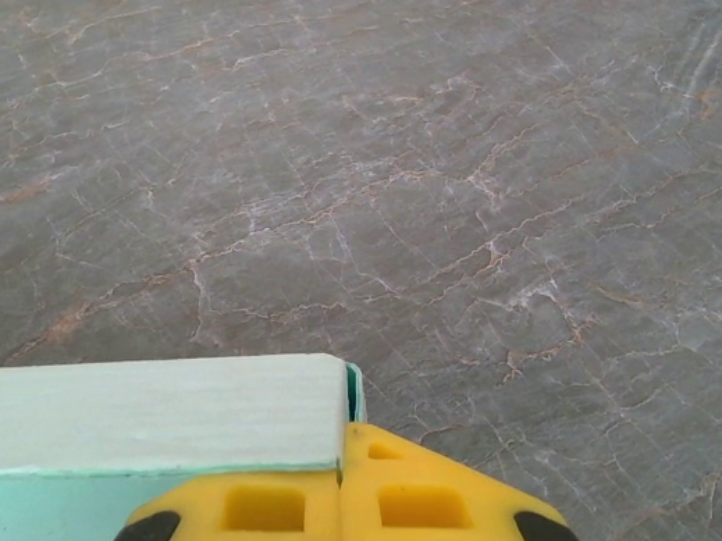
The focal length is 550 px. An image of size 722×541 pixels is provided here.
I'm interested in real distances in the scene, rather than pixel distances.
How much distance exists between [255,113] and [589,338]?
221 millimetres

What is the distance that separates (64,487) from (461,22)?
372 millimetres

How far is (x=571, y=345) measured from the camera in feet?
0.731

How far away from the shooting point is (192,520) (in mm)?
63

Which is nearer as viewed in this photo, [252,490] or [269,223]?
[252,490]

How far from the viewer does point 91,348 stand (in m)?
0.231

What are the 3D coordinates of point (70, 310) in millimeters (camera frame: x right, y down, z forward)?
(-132, 18, 242)

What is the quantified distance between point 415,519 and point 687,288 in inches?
8.31

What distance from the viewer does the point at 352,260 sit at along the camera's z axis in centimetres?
25.3

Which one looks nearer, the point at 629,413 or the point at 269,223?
the point at 629,413

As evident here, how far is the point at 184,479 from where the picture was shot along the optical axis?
0.266ft

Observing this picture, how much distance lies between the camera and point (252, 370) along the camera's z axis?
0.105 metres

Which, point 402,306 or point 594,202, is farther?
point 594,202

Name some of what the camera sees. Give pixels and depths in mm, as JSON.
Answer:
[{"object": "box", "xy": [116, 410], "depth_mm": 96}]

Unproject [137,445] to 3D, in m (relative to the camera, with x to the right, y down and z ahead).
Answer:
(-0.036, 0.028, 0.086)

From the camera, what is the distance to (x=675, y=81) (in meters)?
0.323

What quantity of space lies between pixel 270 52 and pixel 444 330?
9.40 inches

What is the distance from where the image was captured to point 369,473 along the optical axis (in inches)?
2.93
